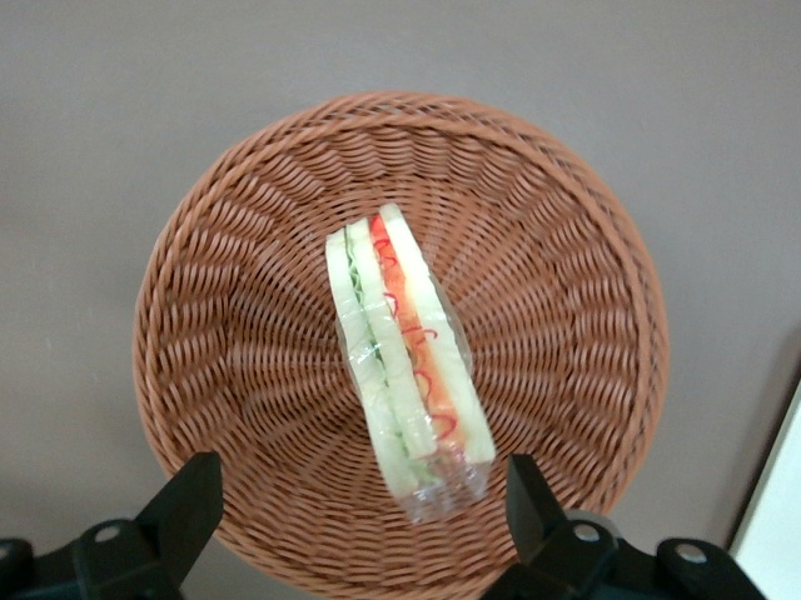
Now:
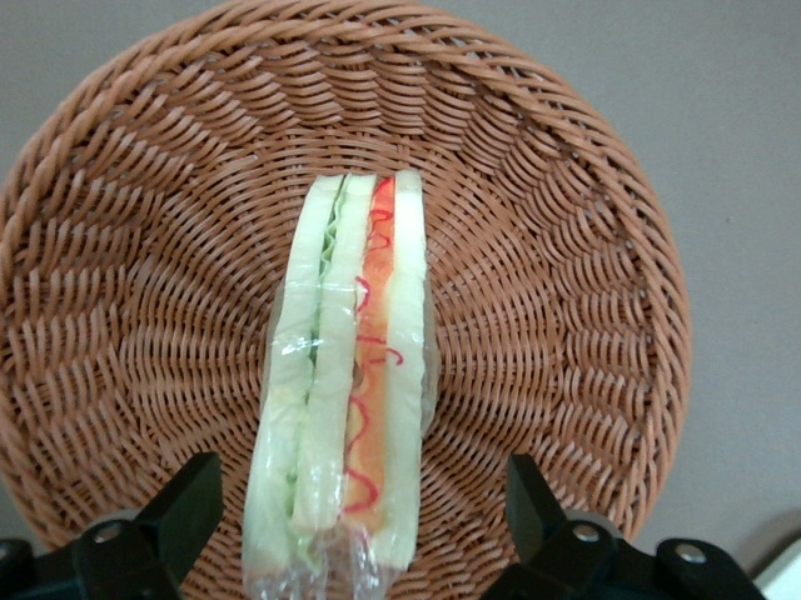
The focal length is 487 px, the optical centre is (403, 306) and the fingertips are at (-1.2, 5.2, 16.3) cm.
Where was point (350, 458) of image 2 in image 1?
[429, 408]
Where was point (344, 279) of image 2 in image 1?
[376, 298]
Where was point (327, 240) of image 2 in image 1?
[353, 277]
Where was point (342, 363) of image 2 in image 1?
[399, 352]
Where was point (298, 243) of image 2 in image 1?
[335, 288]
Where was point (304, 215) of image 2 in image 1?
[330, 267]
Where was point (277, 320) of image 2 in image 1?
[345, 343]
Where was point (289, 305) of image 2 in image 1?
[349, 331]
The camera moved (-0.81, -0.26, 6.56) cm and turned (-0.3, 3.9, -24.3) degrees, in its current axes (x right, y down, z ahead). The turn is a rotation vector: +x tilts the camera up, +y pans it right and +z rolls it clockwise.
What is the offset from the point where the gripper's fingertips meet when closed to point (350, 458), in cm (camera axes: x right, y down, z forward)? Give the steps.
Same point in image 1: (429, 408)
Lens distortion: small
With the camera's turn undone = (429, 408) rotated by (0.3, -3.9, 24.3) degrees = (353, 400)
Disparity in y = 400 - 458 = -58 px
Pixels from centre = 400 - 306 = 94 px
Depth = (focal length * move down - pixels from centre * move ahead) / disparity = (487 * (-0.26) - 94 * 6.56) / (-58) = (-126.62 - 616.64) / (-58) = -743.26 / (-58) = 12.8 cm
Right of the camera = (x - centre x) * depth / focal length = (350 - 403) * 12.8 / 487 = -1.4 cm
Down from the camera = (y - centre y) * depth / focal length = (458 - 306) * 12.8 / 487 = 4.0 cm
Offset = (right, down, depth) - fingertips = (-1.4, 4.0, 12.8) - (-1.2, 5.2, 16.3) = (-0.2, -1.2, -3.5) cm
Between the fingers? maybe
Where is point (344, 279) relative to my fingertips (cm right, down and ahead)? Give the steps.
Same point in image 1: (376, 298)
Lens distortion: small
With the camera's turn undone = (376, 298) rotated by (0.3, -3.9, 24.3) degrees = (350, 278)
Disparity in x = 350 - 344 = 6 px, too small to triangulate
Depth ≈ 16.2 cm
Right of the camera = (x - centre x) * depth / focal length = (344 - 403) * 16.2 / 487 = -2.0 cm
Down from the camera = (y - centre y) * depth / focal length = (279 - 306) * 16.2 / 487 = -0.9 cm
Offset = (right, down, depth) - fingertips = (-2.0, -0.9, 16.2) - (-1.2, 5.2, 16.3) = (-0.8, -6.1, -0.1) cm
Between the fingers? no
